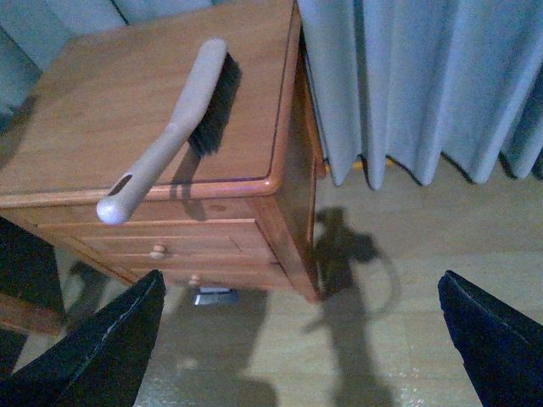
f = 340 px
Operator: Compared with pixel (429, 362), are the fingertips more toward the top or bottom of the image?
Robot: top
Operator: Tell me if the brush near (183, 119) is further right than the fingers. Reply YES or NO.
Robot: NO
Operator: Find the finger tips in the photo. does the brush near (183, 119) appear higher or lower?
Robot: higher
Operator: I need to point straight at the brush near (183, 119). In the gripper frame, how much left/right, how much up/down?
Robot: 98mm to the left, 24mm down
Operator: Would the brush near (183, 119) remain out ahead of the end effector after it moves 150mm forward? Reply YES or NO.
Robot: YES
